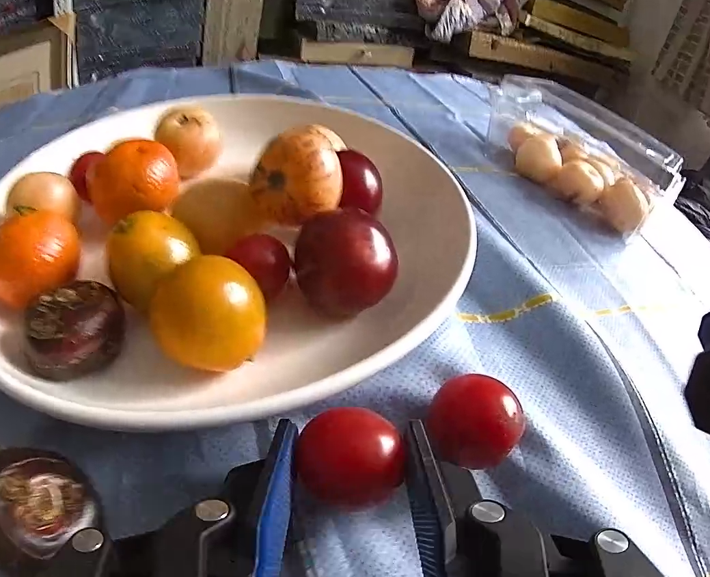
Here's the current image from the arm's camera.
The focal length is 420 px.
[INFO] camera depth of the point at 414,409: 15 cm
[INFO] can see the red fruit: true
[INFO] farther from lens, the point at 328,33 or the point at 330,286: the point at 328,33
